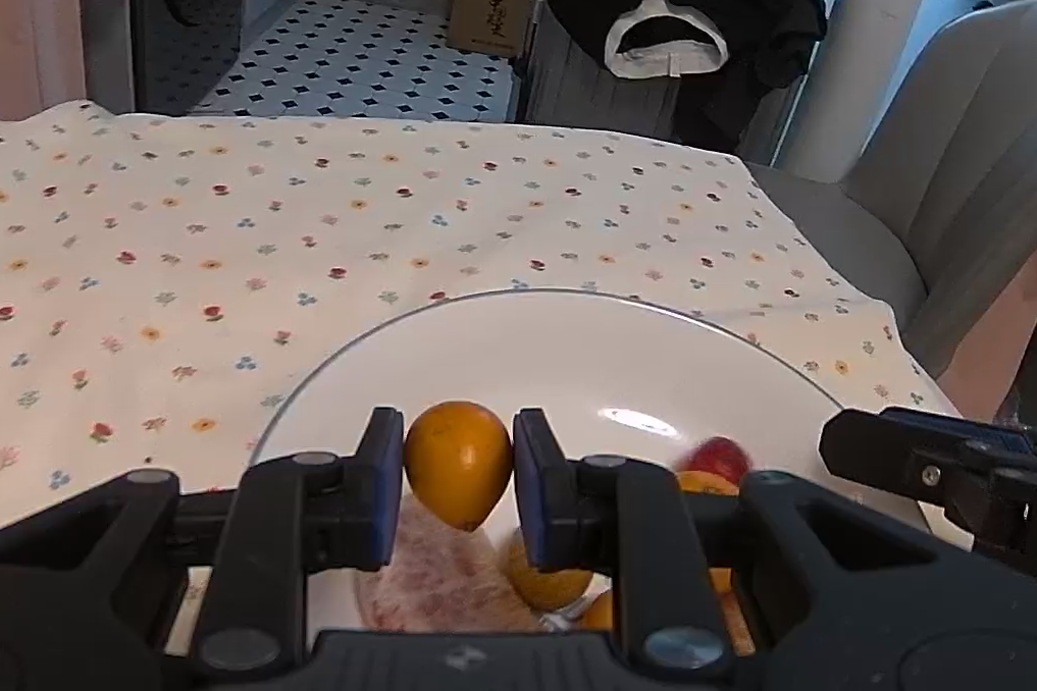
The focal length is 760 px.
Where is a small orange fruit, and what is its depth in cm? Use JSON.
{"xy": [456, 450], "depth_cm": 13.6}
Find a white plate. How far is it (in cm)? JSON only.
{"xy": [625, 377], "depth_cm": 25.5}
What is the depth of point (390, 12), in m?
2.58
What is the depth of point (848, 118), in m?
1.10
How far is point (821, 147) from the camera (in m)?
1.15
